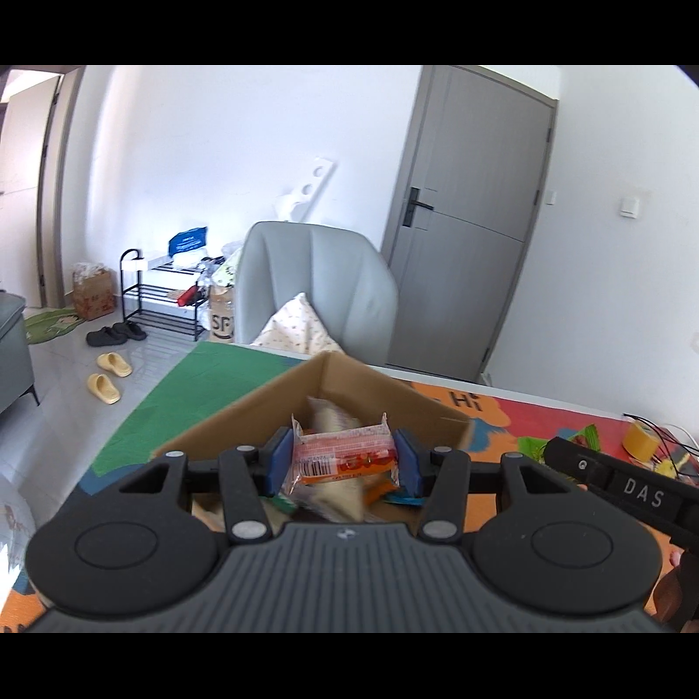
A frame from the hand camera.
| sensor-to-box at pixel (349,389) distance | 316 millimeters |
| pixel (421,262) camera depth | 1802 millimeters |
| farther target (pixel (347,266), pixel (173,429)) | pixel (347,266) |
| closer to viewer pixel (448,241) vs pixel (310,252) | pixel (310,252) |
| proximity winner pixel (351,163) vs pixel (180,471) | pixel (180,471) |
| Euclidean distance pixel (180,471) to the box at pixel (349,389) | 242 millimeters |
